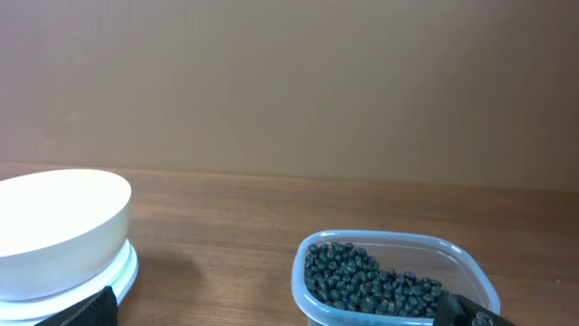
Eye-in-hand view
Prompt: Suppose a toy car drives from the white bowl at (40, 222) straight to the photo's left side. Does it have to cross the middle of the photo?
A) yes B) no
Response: B

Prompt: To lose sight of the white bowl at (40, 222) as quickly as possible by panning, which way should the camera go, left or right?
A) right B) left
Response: A

